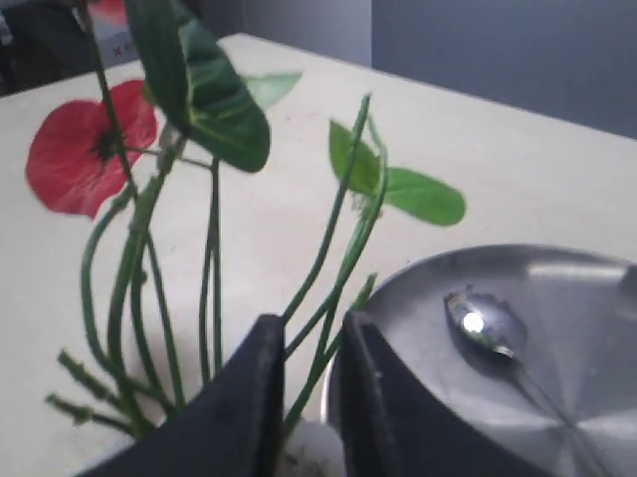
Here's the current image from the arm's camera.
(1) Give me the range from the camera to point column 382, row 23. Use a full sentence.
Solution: The picture puts point column 382, row 23 at a depth of 1.089m.
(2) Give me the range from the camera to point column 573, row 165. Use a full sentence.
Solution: The picture puts point column 573, row 165 at a depth of 0.467m.
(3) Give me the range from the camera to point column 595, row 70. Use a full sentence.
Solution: The picture puts point column 595, row 70 at a depth of 0.797m.
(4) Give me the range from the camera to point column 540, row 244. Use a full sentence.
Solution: The picture puts point column 540, row 244 at a depth of 0.347m.
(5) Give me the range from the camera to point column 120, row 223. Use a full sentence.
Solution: The picture puts point column 120, row 223 at a depth of 0.443m.
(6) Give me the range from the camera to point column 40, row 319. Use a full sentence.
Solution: The picture puts point column 40, row 319 at a depth of 0.349m.
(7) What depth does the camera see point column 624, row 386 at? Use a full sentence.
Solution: From where the picture was taken, point column 624, row 386 is about 0.272m away.
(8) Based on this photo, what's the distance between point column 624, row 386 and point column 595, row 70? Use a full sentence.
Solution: The real-world distance between point column 624, row 386 and point column 595, row 70 is approximately 0.681m.
